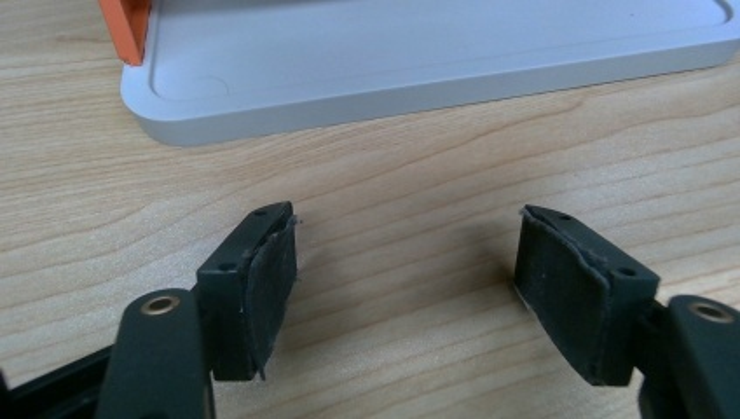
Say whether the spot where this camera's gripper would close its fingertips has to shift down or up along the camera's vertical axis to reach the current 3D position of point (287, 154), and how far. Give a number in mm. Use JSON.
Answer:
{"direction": "up", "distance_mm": 26}

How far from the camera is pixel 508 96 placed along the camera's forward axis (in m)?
0.14

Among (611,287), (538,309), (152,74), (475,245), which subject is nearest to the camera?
(611,287)

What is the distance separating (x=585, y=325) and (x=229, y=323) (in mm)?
65

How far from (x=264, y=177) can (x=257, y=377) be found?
0.06 meters

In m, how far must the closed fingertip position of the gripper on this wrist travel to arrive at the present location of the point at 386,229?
0.005

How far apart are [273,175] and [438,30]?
0.09 metres

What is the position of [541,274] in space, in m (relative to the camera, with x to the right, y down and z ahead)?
(0.037, 0.014, 0.082)

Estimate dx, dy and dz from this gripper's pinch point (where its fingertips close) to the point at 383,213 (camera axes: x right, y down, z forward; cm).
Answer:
(-0.6, -0.6, 0.4)

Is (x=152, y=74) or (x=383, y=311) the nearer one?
(x=383, y=311)

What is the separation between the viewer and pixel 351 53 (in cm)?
14.2

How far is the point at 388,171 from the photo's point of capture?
0.12 metres

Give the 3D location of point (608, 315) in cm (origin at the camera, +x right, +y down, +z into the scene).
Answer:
(4.1, 1.8, 6.5)

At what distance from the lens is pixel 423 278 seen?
107mm

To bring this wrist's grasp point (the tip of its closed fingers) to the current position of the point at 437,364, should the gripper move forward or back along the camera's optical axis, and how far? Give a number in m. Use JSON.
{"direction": "back", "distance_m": 0.018}

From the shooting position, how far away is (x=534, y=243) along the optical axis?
0.277ft

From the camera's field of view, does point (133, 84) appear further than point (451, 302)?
Yes

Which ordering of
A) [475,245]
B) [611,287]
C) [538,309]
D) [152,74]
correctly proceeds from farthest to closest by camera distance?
[152,74] > [475,245] > [538,309] > [611,287]

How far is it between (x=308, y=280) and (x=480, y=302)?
0.05 metres

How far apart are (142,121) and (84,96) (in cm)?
3.9

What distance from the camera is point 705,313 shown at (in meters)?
0.06

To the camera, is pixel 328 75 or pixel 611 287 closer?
pixel 611 287

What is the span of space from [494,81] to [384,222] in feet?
0.22

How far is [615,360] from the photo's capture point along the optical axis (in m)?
0.07

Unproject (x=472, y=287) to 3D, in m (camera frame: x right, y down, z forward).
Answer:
(0.028, 0.022, 0.106)

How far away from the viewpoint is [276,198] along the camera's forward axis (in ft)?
0.39

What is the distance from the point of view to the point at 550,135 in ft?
0.44
